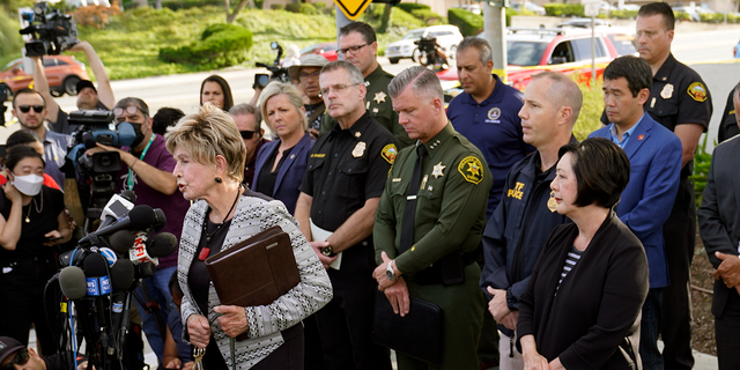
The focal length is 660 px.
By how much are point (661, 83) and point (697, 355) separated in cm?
190

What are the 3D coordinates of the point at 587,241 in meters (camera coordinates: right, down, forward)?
(0.90, 0.23, 2.72)

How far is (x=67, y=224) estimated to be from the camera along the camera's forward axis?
195 inches

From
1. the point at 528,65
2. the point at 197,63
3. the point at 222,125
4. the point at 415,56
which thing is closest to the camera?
the point at 222,125

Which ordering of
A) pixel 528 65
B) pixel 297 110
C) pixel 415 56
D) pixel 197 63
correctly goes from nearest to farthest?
1. pixel 297 110
2. pixel 528 65
3. pixel 415 56
4. pixel 197 63

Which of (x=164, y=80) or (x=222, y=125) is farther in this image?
(x=164, y=80)

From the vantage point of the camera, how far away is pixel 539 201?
3.18m

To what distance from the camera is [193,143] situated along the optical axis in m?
2.84

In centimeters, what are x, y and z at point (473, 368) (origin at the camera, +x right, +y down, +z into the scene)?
(57, 101, 362)

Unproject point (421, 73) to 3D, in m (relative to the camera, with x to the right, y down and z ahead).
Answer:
(0.29, -0.64, 3.77)

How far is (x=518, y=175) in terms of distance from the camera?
3344 millimetres

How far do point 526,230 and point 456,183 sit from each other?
1.79 feet

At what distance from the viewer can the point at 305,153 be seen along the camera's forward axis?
458 cm

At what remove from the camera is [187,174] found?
2848 mm

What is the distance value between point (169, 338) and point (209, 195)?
168 cm

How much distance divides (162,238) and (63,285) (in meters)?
0.47

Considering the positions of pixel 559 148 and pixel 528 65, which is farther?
pixel 528 65

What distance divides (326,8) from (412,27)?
20.8 feet

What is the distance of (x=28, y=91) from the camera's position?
18.9 feet

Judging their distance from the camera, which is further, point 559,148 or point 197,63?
point 197,63

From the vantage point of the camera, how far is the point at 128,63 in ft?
97.8

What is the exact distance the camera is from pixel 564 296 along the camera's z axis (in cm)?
264

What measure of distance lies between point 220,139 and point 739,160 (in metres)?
2.56
